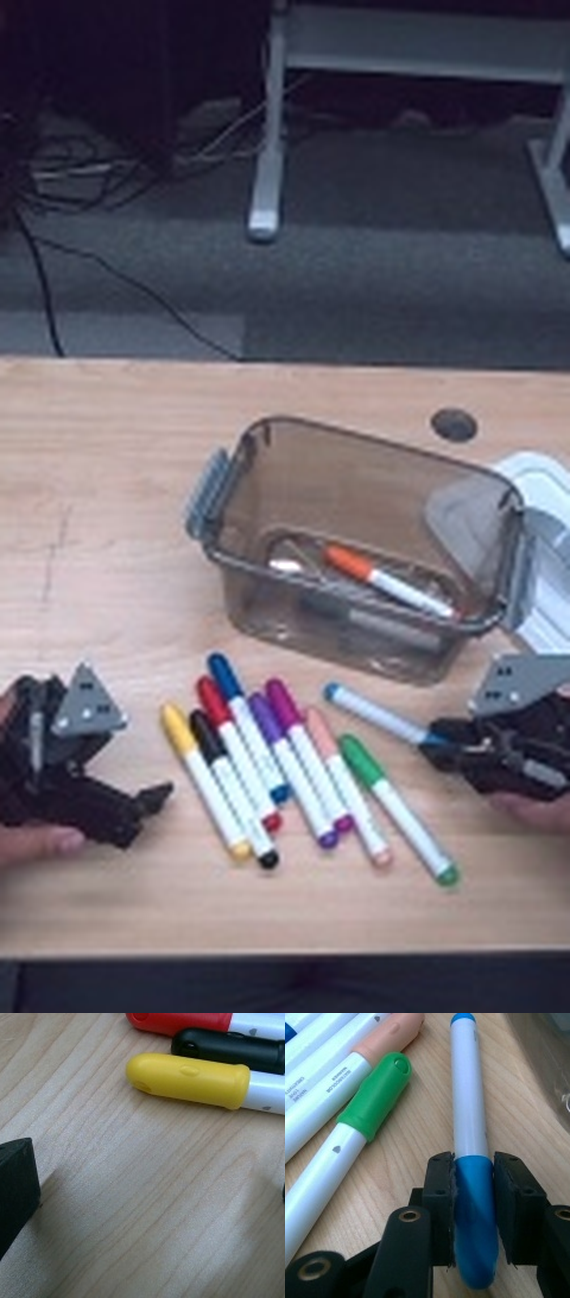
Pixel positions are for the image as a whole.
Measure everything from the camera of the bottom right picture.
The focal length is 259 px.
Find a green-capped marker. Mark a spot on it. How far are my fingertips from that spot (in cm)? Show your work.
Where the fingertips would meet: pixel (472, 1175), depth: about 11.2 cm
Green-capped marker: pixel (373, 1096), depth: about 11.6 cm
Forward = object depth - fingertip depth = 11.6 - 11.2 = 0.4 cm
Right of the fingertips: about -4.4 cm
Down from the fingertips: about -3.5 cm
Total distance = sqrt(forward^2 + right^2 + down^2) = sqrt(0.4^2 + (-4.4)^2 + (-3.5)^2) = 5.6 cm
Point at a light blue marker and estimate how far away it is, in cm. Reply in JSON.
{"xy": [469, 1114], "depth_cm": 9.9}
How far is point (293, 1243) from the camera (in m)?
0.095
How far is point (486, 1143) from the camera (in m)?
0.098
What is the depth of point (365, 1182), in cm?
11.4
